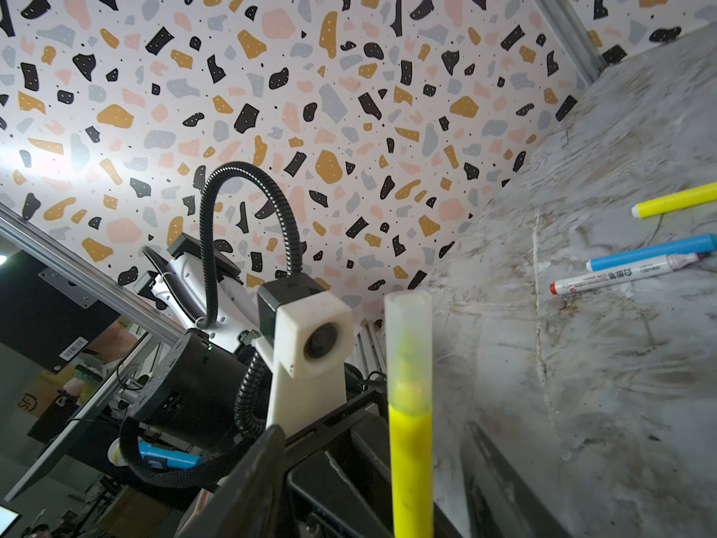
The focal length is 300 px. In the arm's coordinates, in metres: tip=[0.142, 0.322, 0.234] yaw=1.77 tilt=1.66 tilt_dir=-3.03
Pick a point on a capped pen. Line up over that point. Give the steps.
Capped pen: pixel (408, 465)
Going straight down, the gripper lands: below the image
Error right in the image ≈ 0.000 m
Error up in the image ≈ 0.003 m
Image right, in the arm's axes = (cos(yaw), sin(yaw)) = (cos(1.77), sin(1.77)) = (-0.198, 0.980)
Image up, in the arm's axes = (-sin(yaw), cos(yaw)) = (-0.980, -0.198)
Move = error right × image right + error up × image up = 0.000 × (-0.198, 0.980) + 0.003 × (-0.980, -0.198) = (-0.003, -0.001) m
New position = tip + move = (0.142, 0.322) + (-0.003, -0.001) = (0.139, 0.321) m
Length of the move = √((-0.003)² + (-0.001)²) = 0.003 m
Lined up already (within 0.02 m)? 0.003 < 0.02, so yes
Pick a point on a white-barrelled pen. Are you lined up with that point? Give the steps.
White-barrelled pen: pixel (623, 276)
Going straight down, the gripper lands: below the image
Error right in the image ≈ 0.157 m
Error up in the image ≈ 0.202 m
Image right, in the arm's axes = (cos(yaw), sin(yaw)) = (cos(1.77), sin(1.77)) = (-0.198, 0.980)
Image up, in the arm's axes = (-sin(yaw), cos(yaw)) = (-0.980, -0.198)
Move = error right × image right + error up × image up = 0.157 × (-0.198, 0.980) + 0.202 × (-0.980, -0.198) = (-0.229, 0.114) m
New position = tip + move = (0.142, 0.322) + (-0.229, 0.114) = (-0.087, 0.436) m
Length of the move = √((-0.229)² + 0.114²) = 0.256 m
Lined up (within 0.02 m)? 0.256 ≥ 0.02, so no
